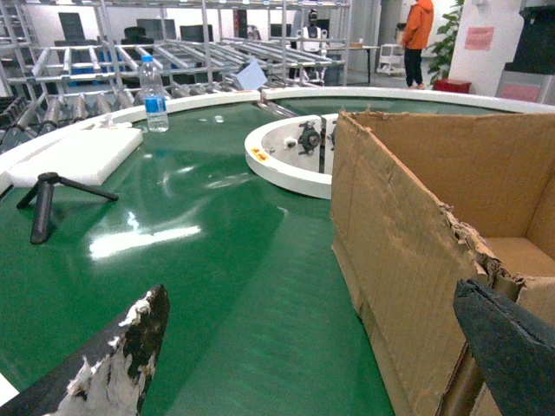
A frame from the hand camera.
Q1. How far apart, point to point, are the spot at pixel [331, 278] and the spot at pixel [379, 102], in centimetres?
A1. Estimated: 119.6 centimetres.

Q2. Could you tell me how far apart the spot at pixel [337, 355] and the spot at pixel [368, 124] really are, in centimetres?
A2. I'd say 27.5 centimetres.

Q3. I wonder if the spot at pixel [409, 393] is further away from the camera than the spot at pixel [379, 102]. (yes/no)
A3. No.

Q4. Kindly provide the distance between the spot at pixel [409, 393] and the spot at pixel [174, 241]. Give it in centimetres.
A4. About 40.5 centimetres apart.

